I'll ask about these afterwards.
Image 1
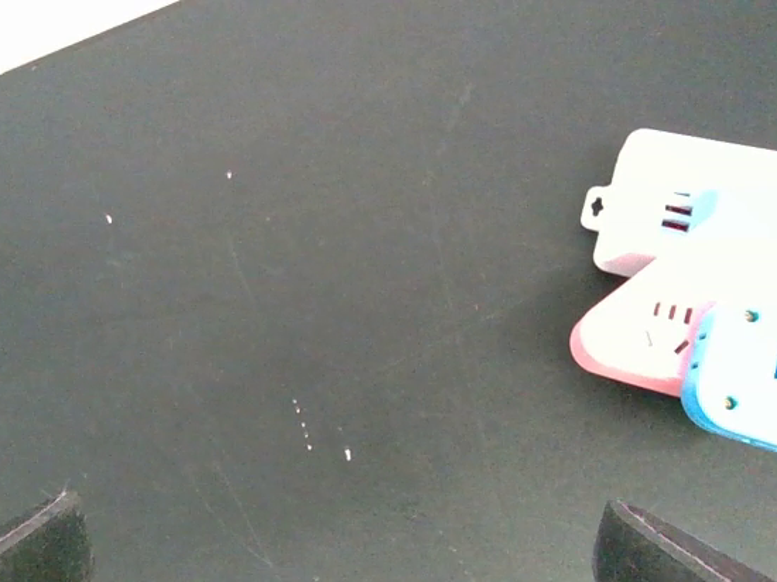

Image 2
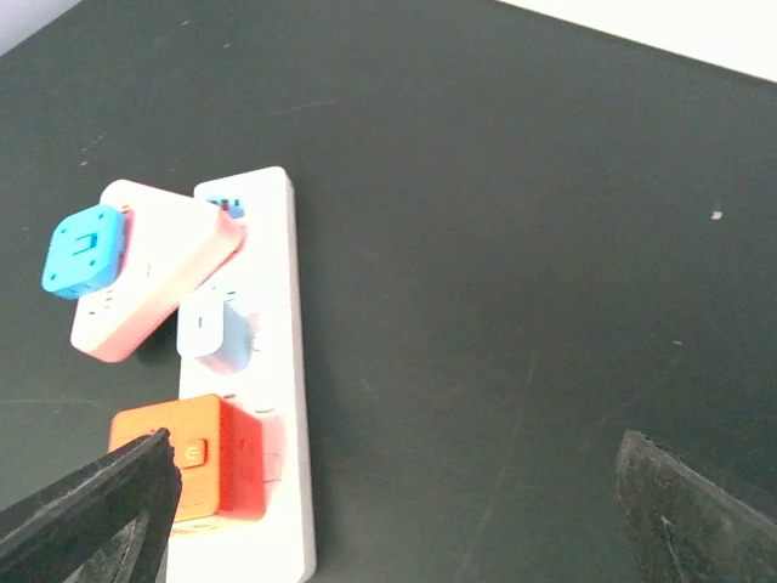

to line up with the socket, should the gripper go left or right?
Left
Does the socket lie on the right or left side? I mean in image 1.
Right
